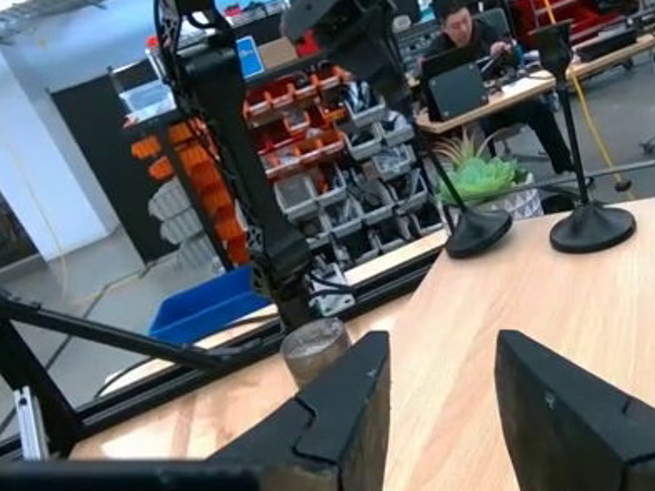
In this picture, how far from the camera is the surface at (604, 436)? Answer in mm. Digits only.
59

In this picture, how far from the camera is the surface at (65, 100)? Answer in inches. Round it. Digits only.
191

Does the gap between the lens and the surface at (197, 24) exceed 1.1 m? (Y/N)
N

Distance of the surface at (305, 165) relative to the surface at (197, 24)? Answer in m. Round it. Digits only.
1.84

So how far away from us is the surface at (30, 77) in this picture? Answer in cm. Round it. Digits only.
521

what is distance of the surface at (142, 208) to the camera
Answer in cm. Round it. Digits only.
513

